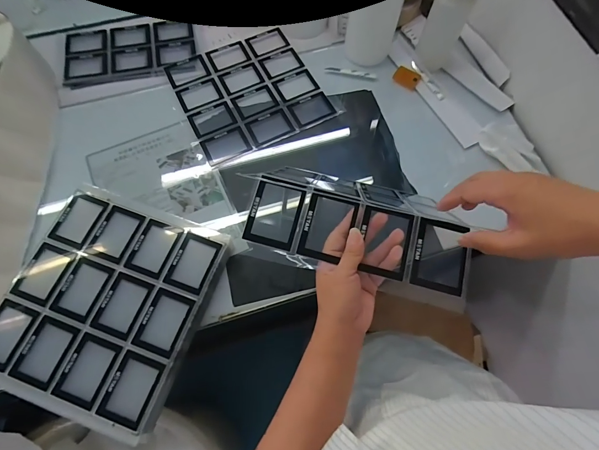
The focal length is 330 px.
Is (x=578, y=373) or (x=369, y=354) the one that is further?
(x=578, y=373)

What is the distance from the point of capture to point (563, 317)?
27.26 inches

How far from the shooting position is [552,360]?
2.454 feet

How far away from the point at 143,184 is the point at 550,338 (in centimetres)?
91.6

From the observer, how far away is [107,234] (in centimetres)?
52.5

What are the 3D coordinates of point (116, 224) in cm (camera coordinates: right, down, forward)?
(-29.4, -0.2, 52.9)

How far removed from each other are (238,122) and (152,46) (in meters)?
0.269

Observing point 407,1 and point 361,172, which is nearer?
point 361,172

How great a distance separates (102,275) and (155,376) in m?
0.172

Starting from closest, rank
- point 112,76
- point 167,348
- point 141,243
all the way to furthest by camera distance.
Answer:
point 167,348 → point 141,243 → point 112,76

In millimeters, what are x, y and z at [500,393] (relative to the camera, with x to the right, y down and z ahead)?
(226, 190, 371)

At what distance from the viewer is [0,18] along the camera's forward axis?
0.602 meters

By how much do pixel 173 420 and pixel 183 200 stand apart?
20.74 inches

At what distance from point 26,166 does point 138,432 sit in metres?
0.483

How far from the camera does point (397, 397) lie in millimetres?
368

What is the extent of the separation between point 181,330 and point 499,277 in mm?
786

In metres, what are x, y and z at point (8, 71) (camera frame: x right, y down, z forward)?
(-0.493, -0.259, 0.557)

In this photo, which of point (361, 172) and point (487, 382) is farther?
point (361, 172)

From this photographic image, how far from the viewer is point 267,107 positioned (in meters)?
0.663

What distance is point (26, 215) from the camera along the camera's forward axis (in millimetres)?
584

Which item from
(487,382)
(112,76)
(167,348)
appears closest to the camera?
(487,382)

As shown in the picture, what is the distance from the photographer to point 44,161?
1.969ft

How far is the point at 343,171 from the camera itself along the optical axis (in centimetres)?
62.2
